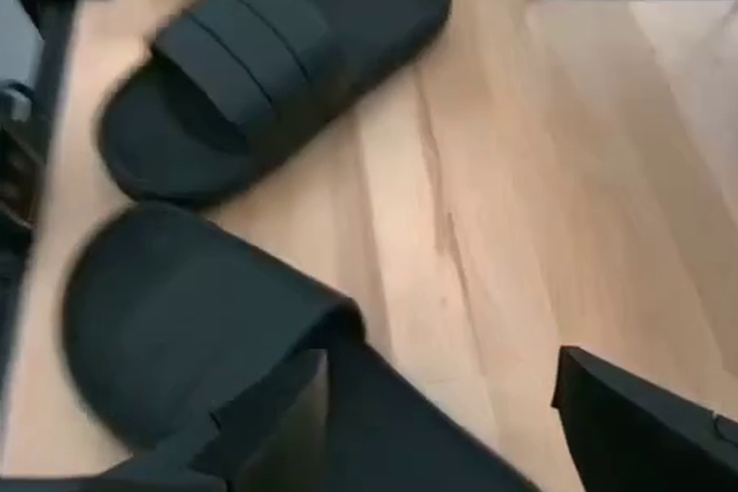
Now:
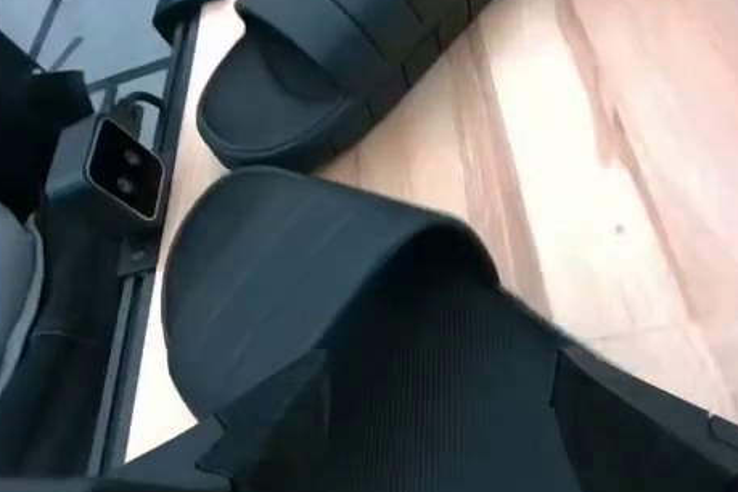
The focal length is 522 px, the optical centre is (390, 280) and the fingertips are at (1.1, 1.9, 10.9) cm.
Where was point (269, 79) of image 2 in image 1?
[170, 117]
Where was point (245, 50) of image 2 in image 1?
[145, 80]
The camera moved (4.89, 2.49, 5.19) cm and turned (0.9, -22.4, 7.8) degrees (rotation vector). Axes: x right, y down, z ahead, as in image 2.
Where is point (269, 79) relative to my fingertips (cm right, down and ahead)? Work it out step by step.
Same point in image 1: (170, 117)
Lens distortion: small
Corrected for the turn = (170, 117) rotated by (-0.9, 22.4, -7.8) degrees = (368, 155)
Shift in x = 368 − 269 = 99 px
Pixels from centre = 368 − 390 = -22 px
Depth = (focal length × move right − pixels from centre × move ahead) / shift = (522 × 4.89 − (-22) × 5.19) / 99 = (2552.58 − (-114.18)) / 99 = 2666.76 / 99 = 26.9 cm
Right of the camera = (x − centre x) × depth / focal length = (269 − 390) × 26.9 / 522 = -6.2 cm
Down from the camera = (y − centre y) × depth / focal length = (79 − 280) × 26.9 / 522 = -10.4 cm
Offset = (right, down, depth) − fingertips = (-6.2, -10.4, 26.9) − (1.1, 1.9, 10.9) = (-7.3, -12.3, 16.0) cm
Between the fingers? no
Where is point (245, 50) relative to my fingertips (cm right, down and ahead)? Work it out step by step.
Same point in image 1: (145, 80)
Lens distortion: small
Corrected for the turn = (145, 80) rotated by (-0.9, 22.4, -7.8) degrees = (344, 127)
Shift in x = 344 − 245 = 99 px
Pixels from centre = 344 − 390 = -46 px
Depth = (focal length × move right − pixels from centre × move ahead) / shift = (522 × 4.89 − (-46) × 5.19) / 99 = (2552.58 − (-238.74)) / 99 = 2791.32 / 99 = 28.2 cm
Right of the camera = (x − centre x) × depth / focal length = (245 − 390) × 28.2 / 522 = -7.8 cm
Down from the camera = (y − centre y) × depth / focal length = (50 − 280) × 28.2 / 522 = -12.4 cm
Offset = (right, down, depth) − fingertips = (-7.8, -12.4, 28.2) − (1.1, 1.9, 10.9) = (-8.9, -14.3, 17.3) cm
Between the fingers? no
